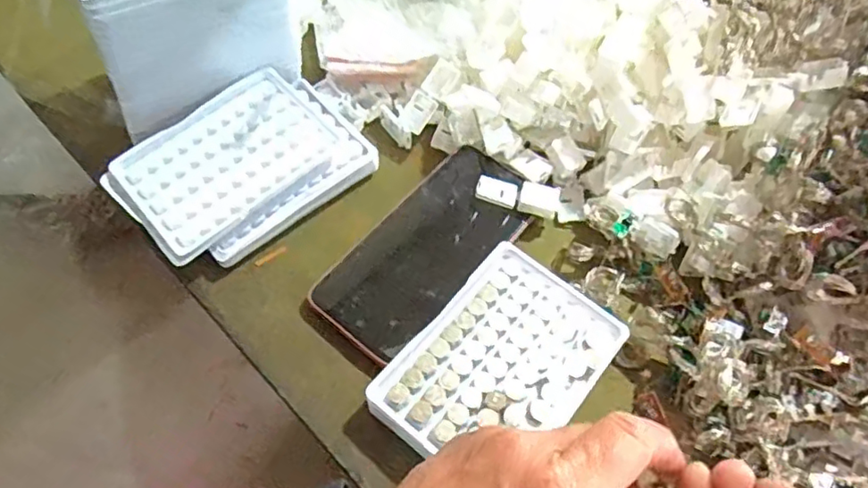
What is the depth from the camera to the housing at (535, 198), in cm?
41.3
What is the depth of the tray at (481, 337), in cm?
35.3
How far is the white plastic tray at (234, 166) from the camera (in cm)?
40.6
